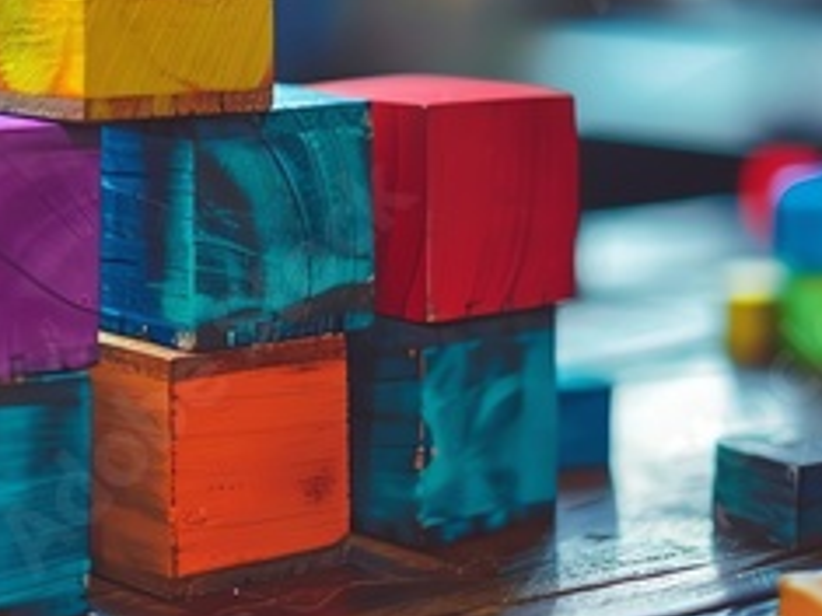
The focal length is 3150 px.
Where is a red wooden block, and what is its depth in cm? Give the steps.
Position in the image: (470, 194)
Edges: (445, 78), (494, 313)
Size in pixels = sqrt((494 - 445)**2 + (313 - 78)**2) = 240 px
Actual size ~ 5.0 cm
Depth = focal length * actual size / size in pixels = 3150 * 5.0 / 240 = 65.6 cm
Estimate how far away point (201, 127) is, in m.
0.615
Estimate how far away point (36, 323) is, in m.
0.593
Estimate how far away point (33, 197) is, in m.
0.594
